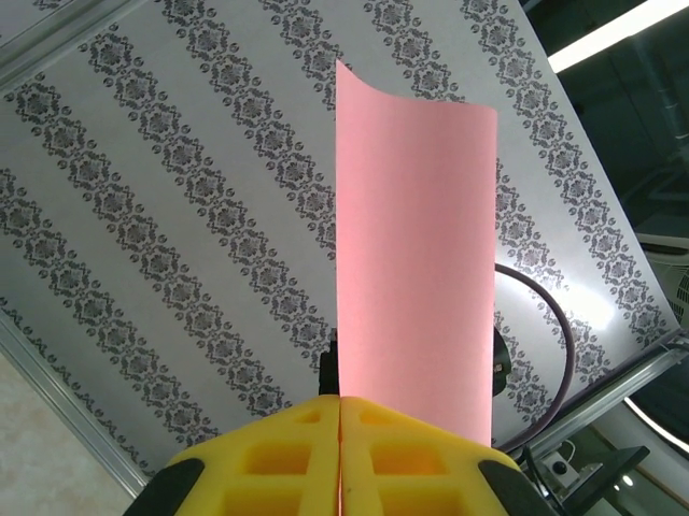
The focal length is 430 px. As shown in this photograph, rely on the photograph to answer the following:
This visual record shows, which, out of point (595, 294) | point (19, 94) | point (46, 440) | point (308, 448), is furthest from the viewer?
point (595, 294)

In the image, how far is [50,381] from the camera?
626 millimetres

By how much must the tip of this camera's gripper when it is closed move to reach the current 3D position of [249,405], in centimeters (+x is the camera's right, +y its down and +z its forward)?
(-15.7, 22.0, 65.1)

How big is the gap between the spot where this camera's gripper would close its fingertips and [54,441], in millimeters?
628

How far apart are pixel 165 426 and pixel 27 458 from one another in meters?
0.240

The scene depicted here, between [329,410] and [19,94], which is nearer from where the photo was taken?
[329,410]

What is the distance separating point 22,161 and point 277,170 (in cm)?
38.7

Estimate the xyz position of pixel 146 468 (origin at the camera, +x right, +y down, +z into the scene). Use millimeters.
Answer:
(-333, 361, 733)

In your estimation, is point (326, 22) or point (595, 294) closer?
point (326, 22)

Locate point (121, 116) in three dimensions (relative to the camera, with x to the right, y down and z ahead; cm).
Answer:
(-33.3, -22.3, 64.5)

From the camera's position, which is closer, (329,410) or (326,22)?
(329,410)

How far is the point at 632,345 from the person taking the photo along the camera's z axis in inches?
31.99

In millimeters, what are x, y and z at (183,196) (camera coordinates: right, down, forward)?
(-246, -105, 676)

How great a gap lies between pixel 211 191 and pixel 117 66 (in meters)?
0.229

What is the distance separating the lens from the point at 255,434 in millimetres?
71

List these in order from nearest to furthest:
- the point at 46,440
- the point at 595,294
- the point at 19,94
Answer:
the point at 46,440 < the point at 19,94 < the point at 595,294

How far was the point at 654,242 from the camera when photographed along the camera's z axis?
2023 millimetres

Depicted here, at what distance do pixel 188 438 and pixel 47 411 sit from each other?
23.8 centimetres

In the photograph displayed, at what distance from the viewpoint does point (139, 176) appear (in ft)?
2.176

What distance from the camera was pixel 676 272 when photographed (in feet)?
6.218

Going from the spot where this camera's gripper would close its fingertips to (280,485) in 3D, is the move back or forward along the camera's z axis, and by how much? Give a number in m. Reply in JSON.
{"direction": "back", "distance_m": 0.036}

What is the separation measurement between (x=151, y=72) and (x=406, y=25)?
0.401 m

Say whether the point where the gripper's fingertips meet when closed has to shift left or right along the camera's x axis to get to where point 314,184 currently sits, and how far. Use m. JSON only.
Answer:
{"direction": "left", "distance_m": 0.038}

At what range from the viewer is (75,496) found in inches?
20.98

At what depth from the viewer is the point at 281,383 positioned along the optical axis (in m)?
0.746

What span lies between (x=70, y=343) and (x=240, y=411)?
11.88 inches

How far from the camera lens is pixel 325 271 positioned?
72.3 centimetres
